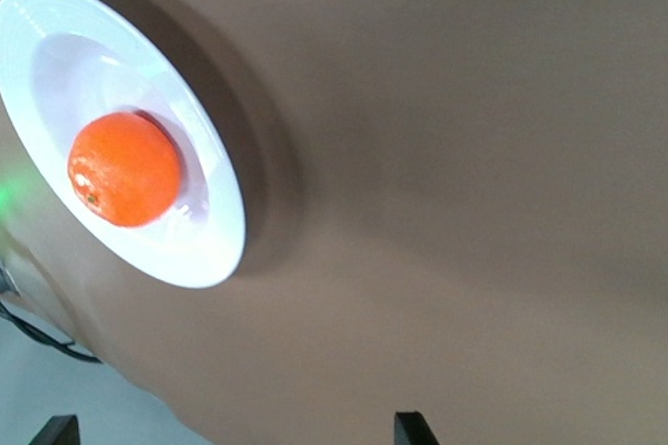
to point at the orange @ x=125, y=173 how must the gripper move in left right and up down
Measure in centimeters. 7.7 centimeters to the left, 7.3 centimeters up
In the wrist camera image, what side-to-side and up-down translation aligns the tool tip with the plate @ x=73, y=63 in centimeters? 11.8 centimeters to the left, 14.4 centimeters up
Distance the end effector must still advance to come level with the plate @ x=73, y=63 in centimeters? 19.9 centimeters
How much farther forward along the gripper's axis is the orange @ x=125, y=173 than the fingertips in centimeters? 16.8 centimeters
